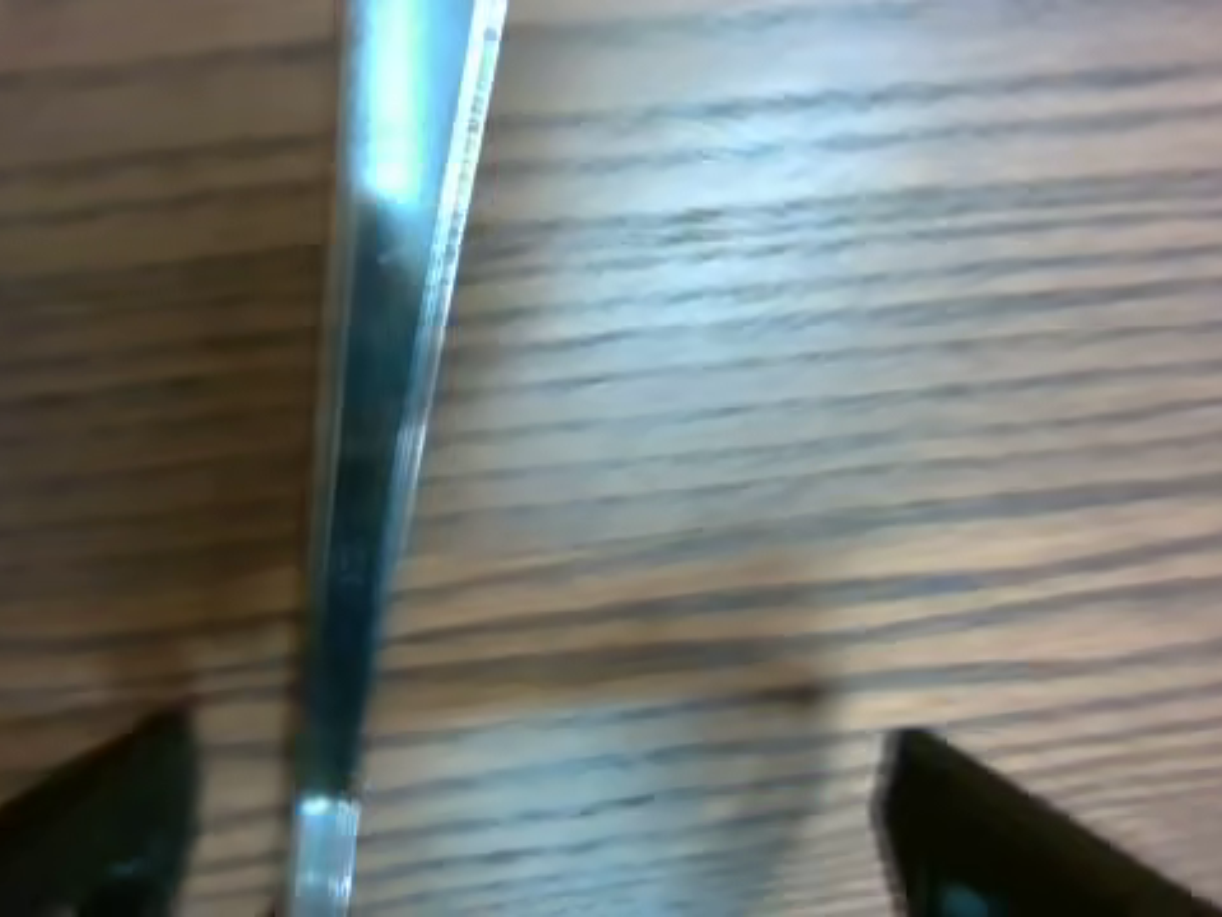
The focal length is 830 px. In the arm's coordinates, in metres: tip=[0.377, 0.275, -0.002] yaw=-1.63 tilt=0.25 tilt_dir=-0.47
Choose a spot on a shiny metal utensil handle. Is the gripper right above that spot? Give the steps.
Shiny metal utensil handle: pixel (383, 383)
Spot straight below the gripper: (527, 717)
Error right in the picture ≈ -0.017 m
Error up in the picture ≈ 0.042 m
Picture right, in the arm's axes = (cos(yaw), sin(yaw)) = (cos(-1.63), sin(-1.63)) = (-0.059, -0.998)
Picture up, in the arm's axes = (-sin(yaw), cos(yaw)) = (0.998, -0.059)
Move = error right * picture right + error up * picture up = -0.017 * (-0.059, -0.998) + 0.042 * (0.998, -0.059) = (0.043, 0.014) m
Goal = tip + move = (0.377, 0.275) + (0.043, 0.014) = (0.420, 0.289) m
Distance to move = sqrt(0.043^2 + 0.014^2) = 0.045 m
Lined up (within 0.02 m)? 0.045 >= 0.02, so no
